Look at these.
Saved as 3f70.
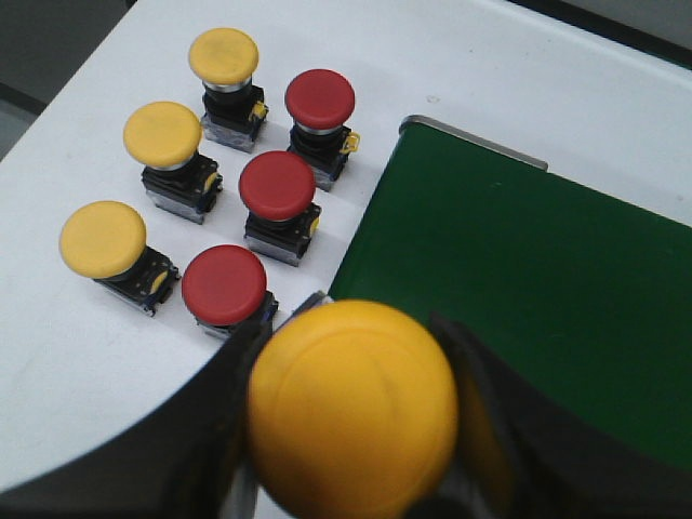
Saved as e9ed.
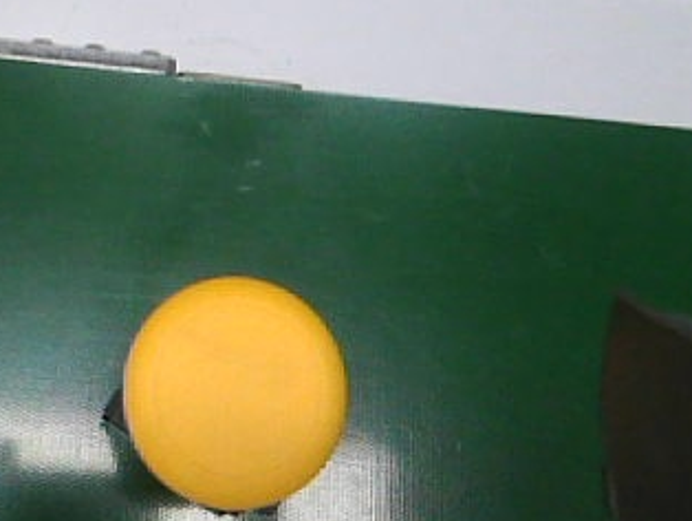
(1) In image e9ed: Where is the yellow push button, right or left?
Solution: left
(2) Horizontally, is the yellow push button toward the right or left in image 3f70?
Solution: left
